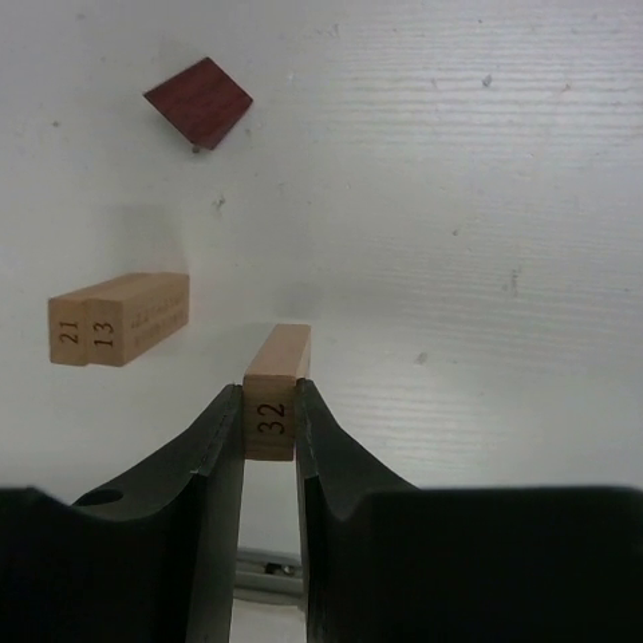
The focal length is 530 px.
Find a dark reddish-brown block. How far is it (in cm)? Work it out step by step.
Position in the image: (201, 101)
Edges: (176, 75), (230, 129)
Span in pixels = √((230 - 176)² + (129 - 75)²) = 76 px
Real span ≈ 3.1 cm
Distance from the camera = focal length · real span / span in pixels = 530 · 3.1 / 76 = 21.6 cm
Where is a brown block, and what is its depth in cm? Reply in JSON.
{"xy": [133, 315], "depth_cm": 19.4}
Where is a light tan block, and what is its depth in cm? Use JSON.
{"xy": [70, 340], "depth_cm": 19.2}
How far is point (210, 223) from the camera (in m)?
0.251
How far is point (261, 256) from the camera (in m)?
0.251
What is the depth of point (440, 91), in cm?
22.5
